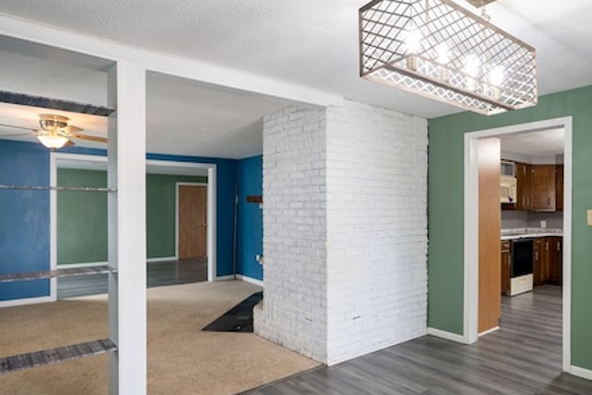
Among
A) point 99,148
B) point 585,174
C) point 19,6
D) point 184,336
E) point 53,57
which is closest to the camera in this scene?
point 19,6

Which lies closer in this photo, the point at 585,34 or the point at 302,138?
the point at 585,34

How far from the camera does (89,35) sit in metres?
2.34

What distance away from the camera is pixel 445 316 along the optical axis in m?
4.07

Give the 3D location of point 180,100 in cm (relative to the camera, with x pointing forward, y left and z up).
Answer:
(377, 106, 89)

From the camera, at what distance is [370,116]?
12.5 feet

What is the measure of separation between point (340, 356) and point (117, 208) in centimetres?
228

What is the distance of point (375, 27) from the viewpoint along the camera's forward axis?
153cm

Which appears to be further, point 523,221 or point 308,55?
point 523,221

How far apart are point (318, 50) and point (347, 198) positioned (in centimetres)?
147

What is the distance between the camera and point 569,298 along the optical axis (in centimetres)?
315

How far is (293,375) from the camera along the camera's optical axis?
10.6 feet

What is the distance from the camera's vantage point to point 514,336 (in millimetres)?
4045

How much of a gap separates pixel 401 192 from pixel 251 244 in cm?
405

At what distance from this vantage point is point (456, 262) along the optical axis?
3983 millimetres

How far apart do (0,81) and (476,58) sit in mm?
3476

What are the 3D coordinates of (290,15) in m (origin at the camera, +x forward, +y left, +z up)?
(2.07, 0.02, 0.93)

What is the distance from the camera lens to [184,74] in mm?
2692

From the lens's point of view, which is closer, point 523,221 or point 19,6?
point 19,6

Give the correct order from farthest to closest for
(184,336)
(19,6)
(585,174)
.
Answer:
(184,336), (585,174), (19,6)

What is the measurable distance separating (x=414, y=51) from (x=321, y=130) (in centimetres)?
216

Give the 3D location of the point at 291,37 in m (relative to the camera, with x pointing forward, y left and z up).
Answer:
(2.33, 0.02, 0.92)

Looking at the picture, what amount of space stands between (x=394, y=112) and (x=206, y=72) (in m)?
2.02
